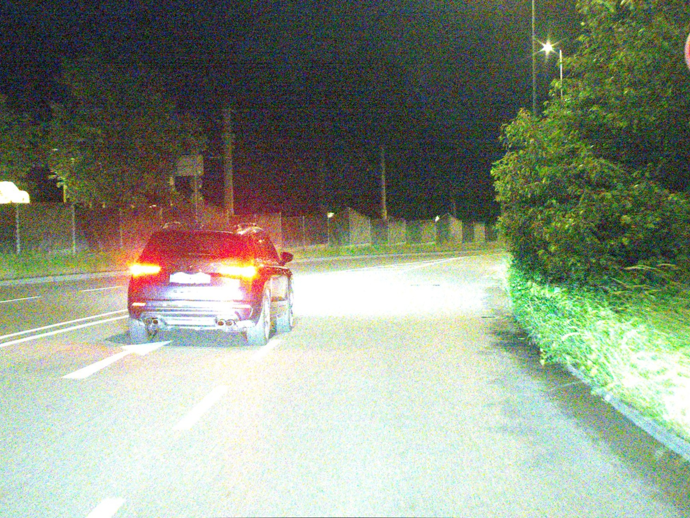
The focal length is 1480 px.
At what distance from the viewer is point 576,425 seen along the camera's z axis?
38.7ft

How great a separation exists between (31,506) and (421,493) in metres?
2.27

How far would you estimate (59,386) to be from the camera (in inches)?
557

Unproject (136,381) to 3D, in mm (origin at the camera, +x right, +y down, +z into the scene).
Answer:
(-2064, 1208, 14607)

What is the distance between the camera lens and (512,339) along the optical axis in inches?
860

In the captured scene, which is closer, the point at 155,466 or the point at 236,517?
the point at 236,517

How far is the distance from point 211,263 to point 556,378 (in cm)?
468

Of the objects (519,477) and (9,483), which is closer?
(9,483)

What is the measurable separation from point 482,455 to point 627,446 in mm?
1219

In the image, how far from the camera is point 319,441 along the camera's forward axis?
10886mm

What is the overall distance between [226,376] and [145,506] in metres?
7.17

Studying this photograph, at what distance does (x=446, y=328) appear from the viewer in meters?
23.8

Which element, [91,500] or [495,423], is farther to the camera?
[495,423]

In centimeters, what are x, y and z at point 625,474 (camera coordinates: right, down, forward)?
(182, 139, 961)

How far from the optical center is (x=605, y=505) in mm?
8526

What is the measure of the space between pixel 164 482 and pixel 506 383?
692 cm

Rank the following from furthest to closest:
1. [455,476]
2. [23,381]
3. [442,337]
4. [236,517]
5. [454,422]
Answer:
[442,337] > [23,381] > [454,422] > [455,476] > [236,517]

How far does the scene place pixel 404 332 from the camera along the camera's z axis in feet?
74.1

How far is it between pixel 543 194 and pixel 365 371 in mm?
3442

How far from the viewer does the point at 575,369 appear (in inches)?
623

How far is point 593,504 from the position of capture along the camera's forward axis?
8476 millimetres

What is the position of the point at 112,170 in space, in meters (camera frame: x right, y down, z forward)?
(-7.79, -2.94, 49.47)

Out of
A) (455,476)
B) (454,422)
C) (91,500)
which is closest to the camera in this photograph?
(91,500)
